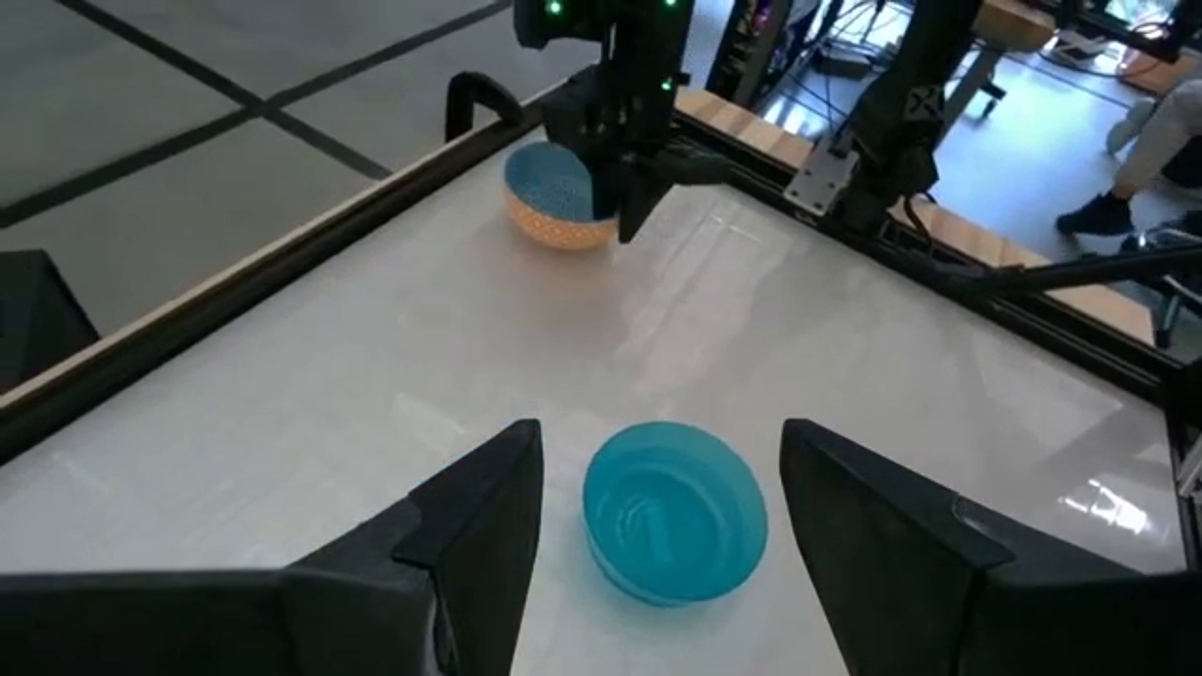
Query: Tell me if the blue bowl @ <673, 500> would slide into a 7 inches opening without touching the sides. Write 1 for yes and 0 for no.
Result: 1
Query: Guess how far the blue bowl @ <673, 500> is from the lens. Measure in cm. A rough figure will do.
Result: 43 centimeters
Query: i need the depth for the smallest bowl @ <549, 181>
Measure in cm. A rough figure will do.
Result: 56 centimeters
